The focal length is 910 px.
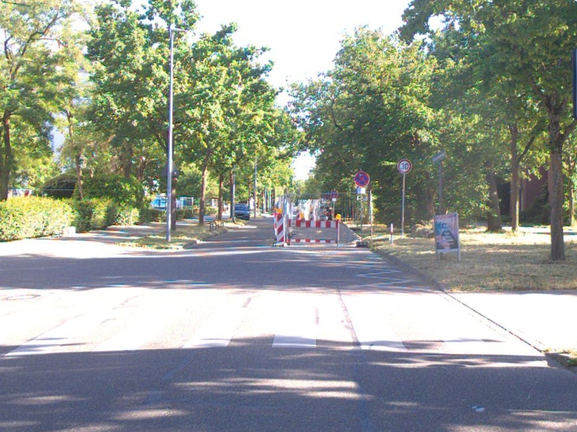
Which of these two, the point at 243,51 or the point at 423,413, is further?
the point at 243,51

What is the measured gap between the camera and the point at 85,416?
671cm

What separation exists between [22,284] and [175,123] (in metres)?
27.9

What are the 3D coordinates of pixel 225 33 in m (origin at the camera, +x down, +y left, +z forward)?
(-8.86, 3.15, 46.38)

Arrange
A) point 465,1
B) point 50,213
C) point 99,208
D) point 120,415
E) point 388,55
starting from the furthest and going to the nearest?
point 99,208, point 388,55, point 50,213, point 465,1, point 120,415

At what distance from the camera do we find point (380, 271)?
21504 millimetres

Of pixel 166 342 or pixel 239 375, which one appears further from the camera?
pixel 166 342

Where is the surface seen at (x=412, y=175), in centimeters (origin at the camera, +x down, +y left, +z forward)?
(-184, -590, 4333)

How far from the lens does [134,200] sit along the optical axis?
62310mm

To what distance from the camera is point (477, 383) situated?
26.3 feet

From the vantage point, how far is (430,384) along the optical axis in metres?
7.87

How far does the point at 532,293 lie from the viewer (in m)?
15.9

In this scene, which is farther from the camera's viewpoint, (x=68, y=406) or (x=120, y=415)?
(x=68, y=406)

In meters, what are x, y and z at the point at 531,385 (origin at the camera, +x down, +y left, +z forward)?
(1.44, -2.16, 8.03)

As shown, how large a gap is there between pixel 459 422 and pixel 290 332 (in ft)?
15.4

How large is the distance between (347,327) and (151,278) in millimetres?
9328

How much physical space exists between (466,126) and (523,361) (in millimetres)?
34479

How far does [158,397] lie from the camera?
7.26 metres

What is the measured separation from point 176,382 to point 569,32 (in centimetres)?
1377

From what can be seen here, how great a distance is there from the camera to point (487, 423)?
6450mm

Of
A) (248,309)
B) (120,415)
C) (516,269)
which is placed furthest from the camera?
(516,269)

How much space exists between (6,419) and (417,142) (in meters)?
39.1

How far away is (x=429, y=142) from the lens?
145 feet
